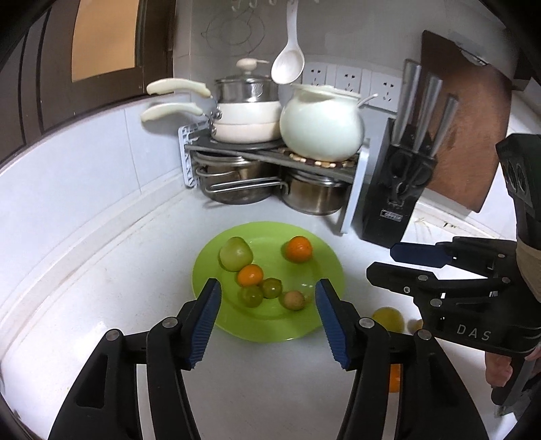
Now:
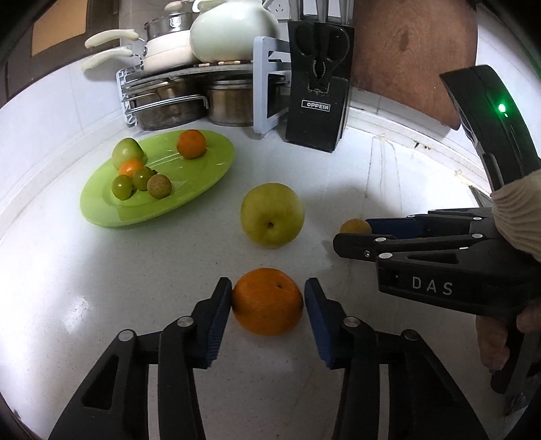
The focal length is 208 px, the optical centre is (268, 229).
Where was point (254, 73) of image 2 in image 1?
[354, 186]
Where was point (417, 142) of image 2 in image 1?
[446, 222]
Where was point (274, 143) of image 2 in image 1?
[352, 240]
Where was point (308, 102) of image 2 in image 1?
[386, 212]
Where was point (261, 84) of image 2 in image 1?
[356, 198]
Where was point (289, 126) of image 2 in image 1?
[367, 229]
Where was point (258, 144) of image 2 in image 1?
[341, 241]
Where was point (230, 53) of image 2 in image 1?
[326, 156]
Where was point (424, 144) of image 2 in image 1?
[451, 223]
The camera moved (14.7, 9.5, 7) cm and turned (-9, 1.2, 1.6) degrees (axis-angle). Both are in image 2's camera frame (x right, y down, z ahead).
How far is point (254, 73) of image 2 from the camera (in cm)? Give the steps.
Same point in image 1: (354, 186)
Lens distortion: too large to triangulate
Depth ≈ 22.7 cm
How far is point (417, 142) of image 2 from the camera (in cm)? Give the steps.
Same point in image 1: (446, 222)
Lens distortion: too large to triangulate
Depth ≈ 34.3 cm
